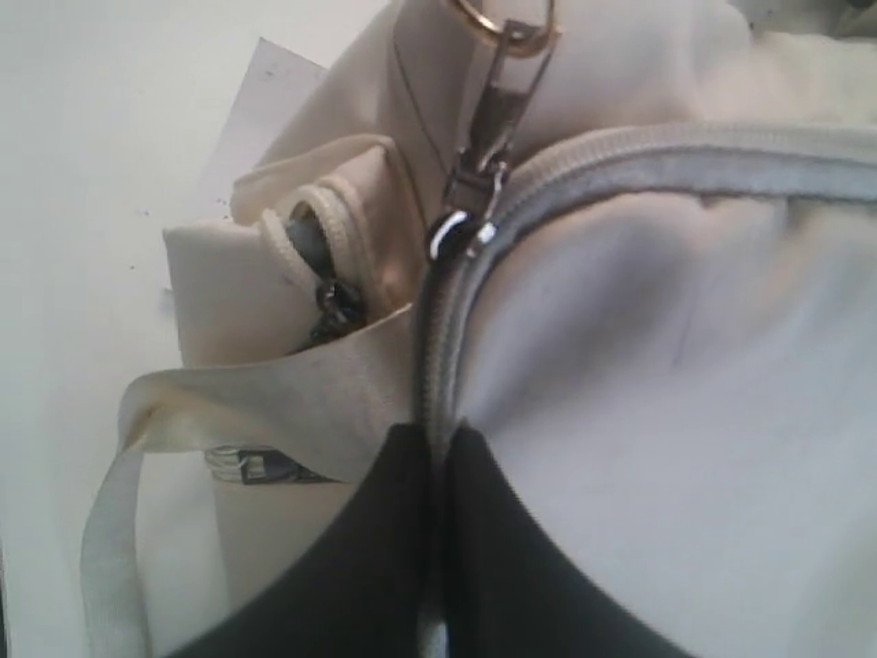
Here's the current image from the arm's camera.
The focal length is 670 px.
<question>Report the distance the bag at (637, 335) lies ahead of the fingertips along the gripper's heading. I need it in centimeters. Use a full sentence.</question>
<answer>Along the tool axis, the bag at (637, 335) sits beyond the tool tip by 1.3 centimeters.</answer>
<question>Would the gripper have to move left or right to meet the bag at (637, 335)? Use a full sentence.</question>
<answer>The bag at (637, 335) lies to the gripper's right.</answer>
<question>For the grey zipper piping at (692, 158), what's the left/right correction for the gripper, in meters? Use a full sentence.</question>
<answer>Lining my fingers up with the grey zipper piping at (692, 158) takes a sideways move of 0.044 meters right.</answer>
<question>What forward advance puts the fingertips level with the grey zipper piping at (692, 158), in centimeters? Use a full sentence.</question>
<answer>Moving straight along its axis, the tool tip reaches the level of the grey zipper piping at (692, 158) after 1.4 centimeters.</answer>
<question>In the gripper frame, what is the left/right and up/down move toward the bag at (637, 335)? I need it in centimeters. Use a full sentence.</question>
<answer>In the gripper's own frame, pointing the fingers straight at the bag at (637, 335) calls for a shift of 3.8 centimeters right and 2.2 centimeters up.</answer>
